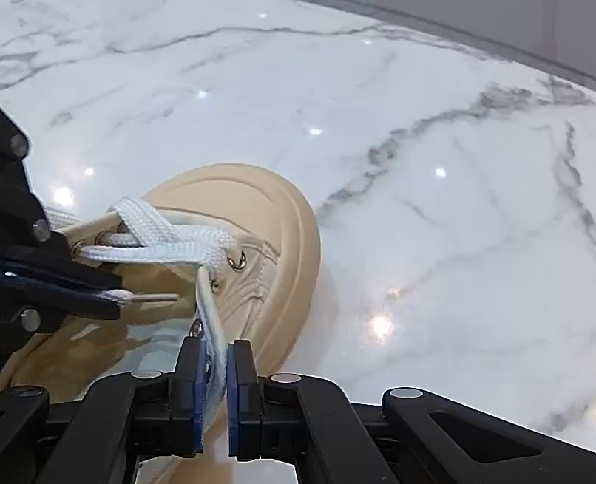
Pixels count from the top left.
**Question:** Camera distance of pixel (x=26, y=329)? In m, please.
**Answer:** 0.15 meters

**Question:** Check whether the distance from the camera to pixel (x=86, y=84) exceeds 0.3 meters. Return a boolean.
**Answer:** true

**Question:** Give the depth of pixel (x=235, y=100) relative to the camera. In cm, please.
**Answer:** 41 centimeters

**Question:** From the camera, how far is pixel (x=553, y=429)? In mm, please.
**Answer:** 255 millimeters

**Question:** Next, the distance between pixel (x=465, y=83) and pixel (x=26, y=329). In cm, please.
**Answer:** 42 centimeters

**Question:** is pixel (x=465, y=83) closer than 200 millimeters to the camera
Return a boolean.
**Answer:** false

